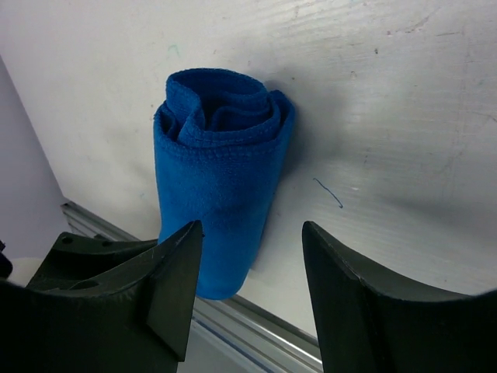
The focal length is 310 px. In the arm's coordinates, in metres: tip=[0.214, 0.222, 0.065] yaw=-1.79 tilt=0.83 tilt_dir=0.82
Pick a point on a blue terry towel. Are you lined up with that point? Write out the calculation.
Blue terry towel: at (223, 128)
Where the gripper would land, going straight down: (315, 189)
Gap right in the picture ~ -0.026 m
Gap up in the picture ~ 0.042 m
Picture right, in the arm's axes = (cos(yaw), sin(yaw)) = (cos(-1.79), sin(-1.79)) = (-0.217, -0.976)
Picture up, in the arm's axes = (-sin(yaw), cos(yaw)) = (0.976, -0.217)
Move = gap right * picture right + gap up * picture up = -0.026 * (-0.217, -0.976) + 0.042 * (0.976, -0.217) = (0.047, 0.016) m
Target = tip + move = (0.214, 0.222) + (0.047, 0.016) = (0.261, 0.238) m
Length of the move = sqrt(0.047**2 + 0.016**2) = 0.050 m
Lined up (within 0.02 m)? 0.050 >= 0.02, so no
